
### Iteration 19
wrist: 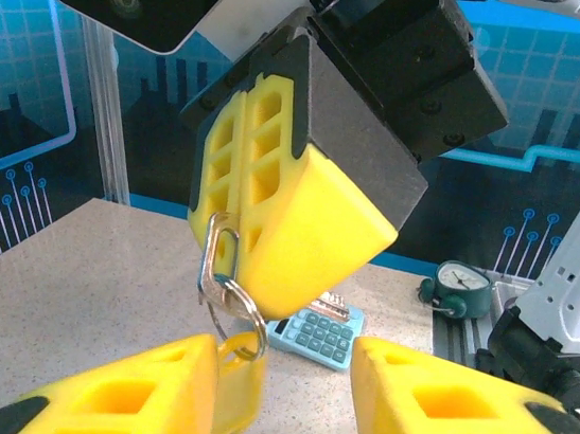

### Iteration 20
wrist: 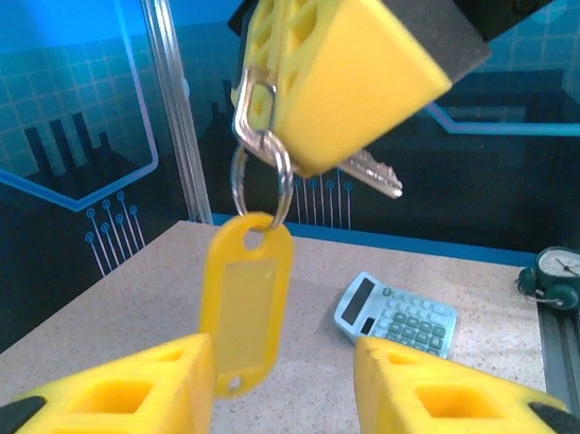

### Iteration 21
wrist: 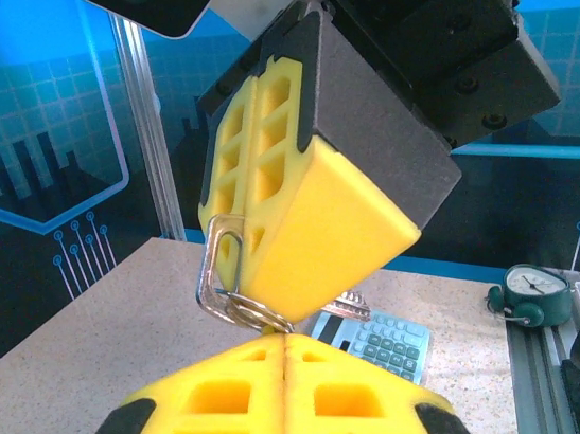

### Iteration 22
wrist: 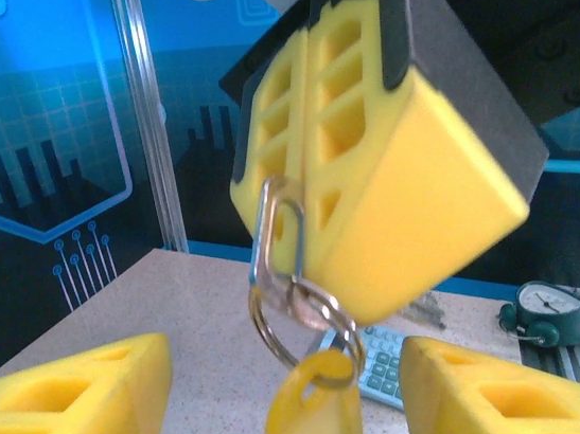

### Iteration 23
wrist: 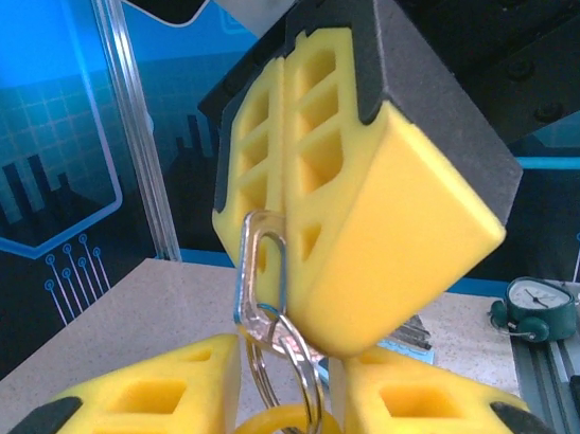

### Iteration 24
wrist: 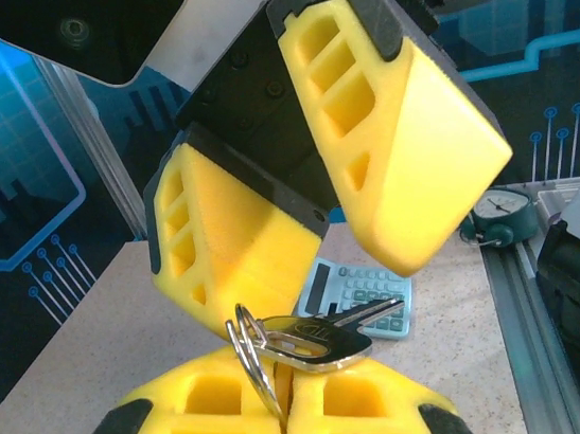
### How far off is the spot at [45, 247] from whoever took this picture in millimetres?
710

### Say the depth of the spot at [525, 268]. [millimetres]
568

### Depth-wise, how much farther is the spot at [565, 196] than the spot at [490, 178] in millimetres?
578

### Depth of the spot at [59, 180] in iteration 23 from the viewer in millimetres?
684

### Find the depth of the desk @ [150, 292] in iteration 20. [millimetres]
702

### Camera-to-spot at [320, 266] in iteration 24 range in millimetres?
622

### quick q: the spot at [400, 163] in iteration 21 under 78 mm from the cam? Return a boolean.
False

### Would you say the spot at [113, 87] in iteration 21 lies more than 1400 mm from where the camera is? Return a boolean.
False

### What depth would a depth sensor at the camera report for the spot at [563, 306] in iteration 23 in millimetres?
563

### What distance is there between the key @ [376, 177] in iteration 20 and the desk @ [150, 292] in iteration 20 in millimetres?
664

